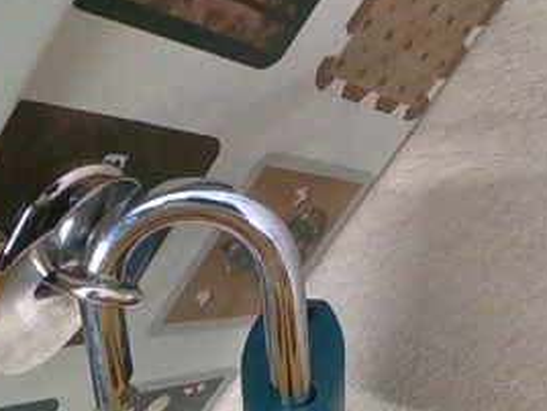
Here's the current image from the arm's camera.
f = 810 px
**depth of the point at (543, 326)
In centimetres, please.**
I'd estimate 10.4 cm.

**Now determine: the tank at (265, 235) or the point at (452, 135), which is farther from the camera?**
I can't see the tank here.

